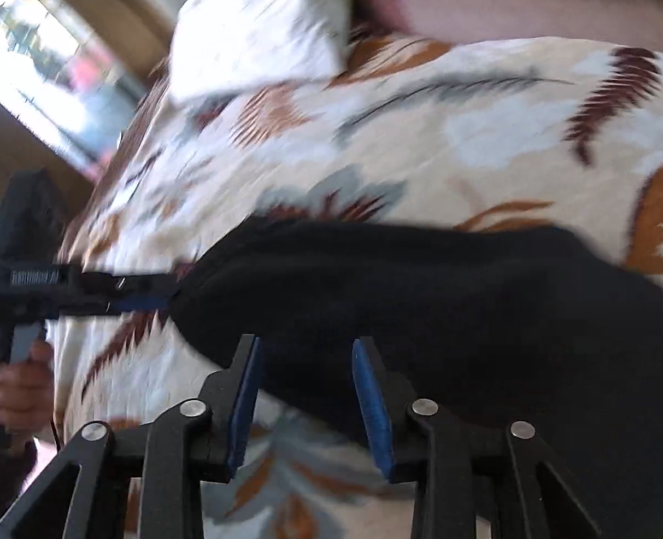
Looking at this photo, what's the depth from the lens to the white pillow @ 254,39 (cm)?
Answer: 39.5
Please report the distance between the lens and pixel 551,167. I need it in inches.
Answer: 8.0
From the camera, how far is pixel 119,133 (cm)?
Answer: 92.1
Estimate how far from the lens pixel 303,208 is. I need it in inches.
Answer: 11.8
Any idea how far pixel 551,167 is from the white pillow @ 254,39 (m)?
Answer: 0.421
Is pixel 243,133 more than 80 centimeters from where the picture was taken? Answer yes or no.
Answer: No.
